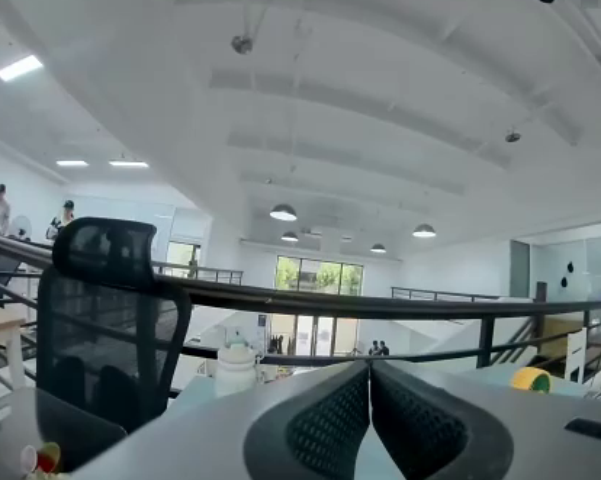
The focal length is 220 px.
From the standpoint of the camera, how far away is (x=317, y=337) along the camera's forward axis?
7.023 metres

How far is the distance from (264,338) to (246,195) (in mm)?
4573

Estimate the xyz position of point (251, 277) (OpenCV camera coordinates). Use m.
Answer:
(-1.475, 1.113, 6.710)

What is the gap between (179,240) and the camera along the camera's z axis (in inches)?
210.89

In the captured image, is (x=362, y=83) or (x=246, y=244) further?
(x=246, y=244)

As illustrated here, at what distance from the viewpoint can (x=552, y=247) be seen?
2974 millimetres

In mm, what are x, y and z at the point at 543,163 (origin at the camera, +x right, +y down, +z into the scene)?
(4235, -1562, 2326)

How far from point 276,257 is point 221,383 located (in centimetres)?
651.4

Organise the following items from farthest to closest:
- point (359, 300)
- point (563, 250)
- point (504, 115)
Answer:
point (563, 250), point (504, 115), point (359, 300)

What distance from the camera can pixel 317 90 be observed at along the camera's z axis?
2.976 metres

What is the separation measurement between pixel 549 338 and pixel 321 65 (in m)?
3.662

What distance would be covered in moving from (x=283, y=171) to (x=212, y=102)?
87.40 inches

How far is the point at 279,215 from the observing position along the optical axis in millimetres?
4182

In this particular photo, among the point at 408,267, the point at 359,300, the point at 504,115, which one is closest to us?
the point at 359,300

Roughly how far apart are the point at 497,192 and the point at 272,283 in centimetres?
640.2

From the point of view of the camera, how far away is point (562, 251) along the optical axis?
2.700 metres

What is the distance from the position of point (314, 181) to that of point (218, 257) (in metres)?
3.114

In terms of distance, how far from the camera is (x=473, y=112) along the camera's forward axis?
2.365 meters

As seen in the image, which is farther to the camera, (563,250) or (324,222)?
(324,222)

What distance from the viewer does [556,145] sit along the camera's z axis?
195.2cm

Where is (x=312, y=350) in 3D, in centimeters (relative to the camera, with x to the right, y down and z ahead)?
(28.3, 369.5, 693.2)

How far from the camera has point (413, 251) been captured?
620.8cm

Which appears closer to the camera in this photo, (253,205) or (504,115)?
(504,115)
